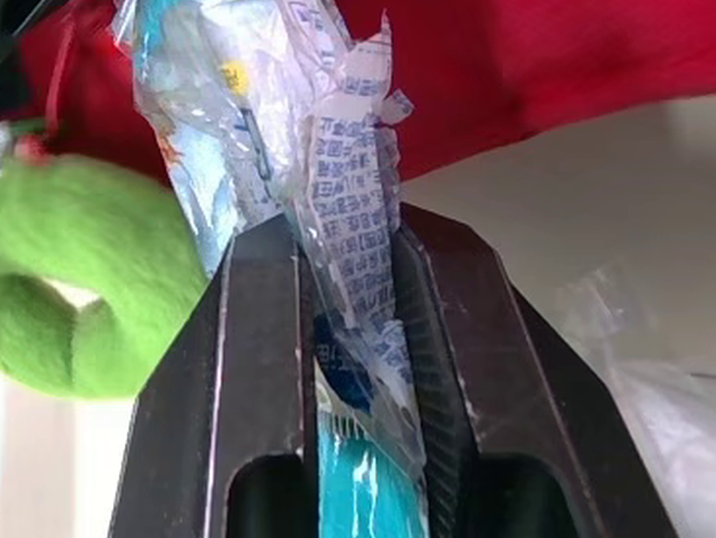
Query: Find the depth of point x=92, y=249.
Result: Roughly 0.12 m
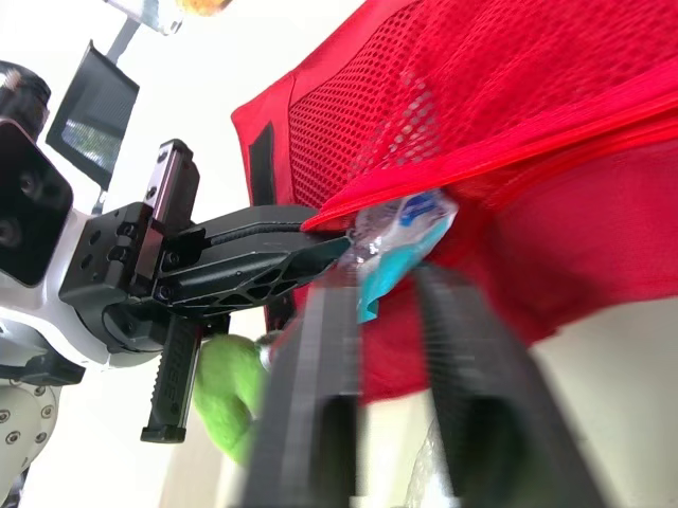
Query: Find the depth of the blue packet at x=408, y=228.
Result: Roughly 0.12 m
